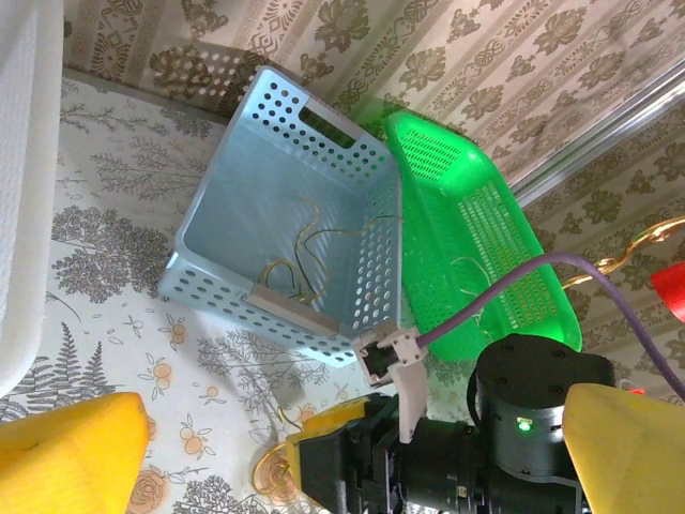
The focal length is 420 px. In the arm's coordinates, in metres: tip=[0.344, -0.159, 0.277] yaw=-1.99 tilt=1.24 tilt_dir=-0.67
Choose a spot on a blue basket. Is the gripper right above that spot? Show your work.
Blue basket: pixel (290, 214)
Going straight down, the gripper lands: below the image
Error right in the image ≈ 0.086 m
Error up in the image ≈ 0.325 m
Image right, in the arm's axes = (cos(yaw), sin(yaw)) = (cos(-1.99), sin(-1.99)) = (-0.407, -0.913)
Image up, in the arm's axes = (-sin(yaw), cos(yaw)) = (0.913, -0.407)
Move = error right * image right + error up * image up = 0.086 * (-0.407, -0.913) + 0.325 * (0.913, -0.407) = (0.262, -0.211) m
Target = tip + move = (0.344, -0.159) + (0.262, -0.211) = (0.606, -0.370) m
Length of the move = sqrt(0.262^2 + (-0.211)^2) = 0.336 m
Lined up (within 0.02 m)? 0.336 >= 0.02, so no
